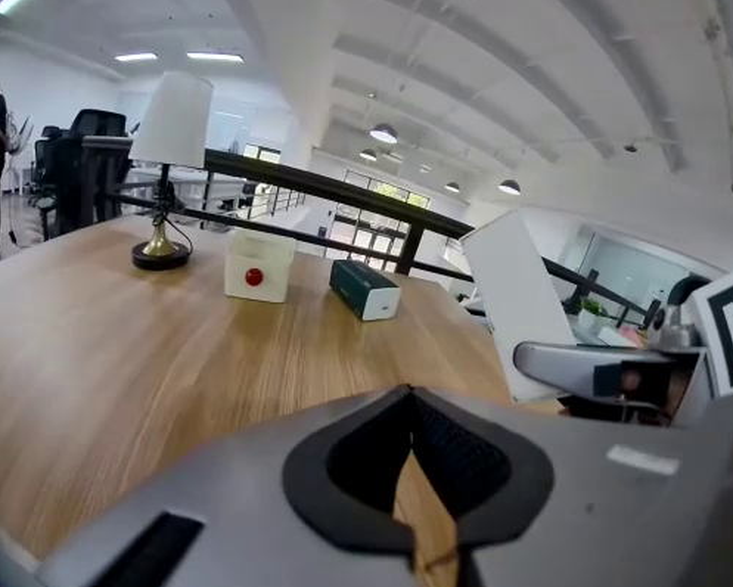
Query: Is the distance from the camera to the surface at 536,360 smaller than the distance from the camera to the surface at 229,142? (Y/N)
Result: Y
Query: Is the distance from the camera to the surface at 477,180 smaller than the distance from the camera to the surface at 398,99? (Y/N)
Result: N
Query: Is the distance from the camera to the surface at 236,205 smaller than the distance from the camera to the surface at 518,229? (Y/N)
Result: N
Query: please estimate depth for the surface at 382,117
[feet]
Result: approximately 14.7 feet
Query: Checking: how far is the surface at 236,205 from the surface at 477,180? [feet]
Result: approximately 19.6 feet
